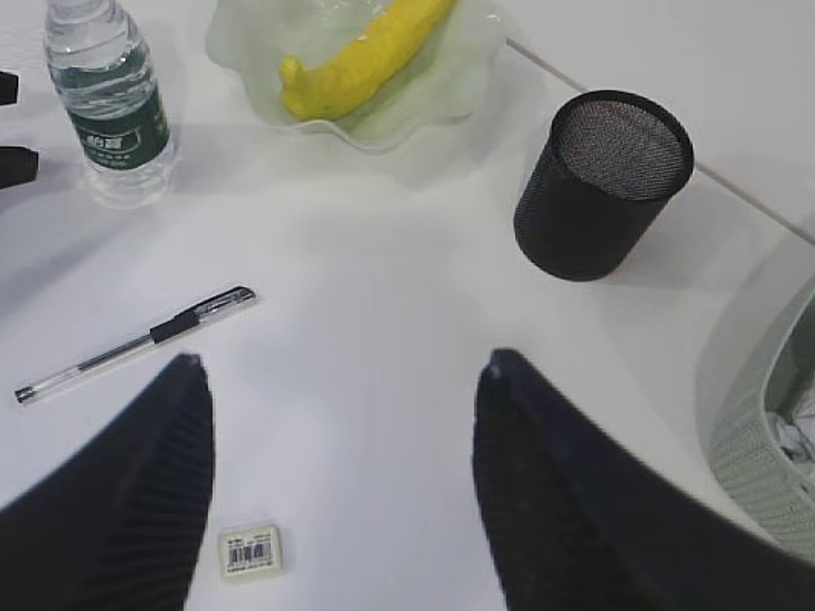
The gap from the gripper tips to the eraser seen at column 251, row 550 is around 33 cm.
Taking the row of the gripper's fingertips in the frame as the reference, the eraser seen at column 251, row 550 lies below it.
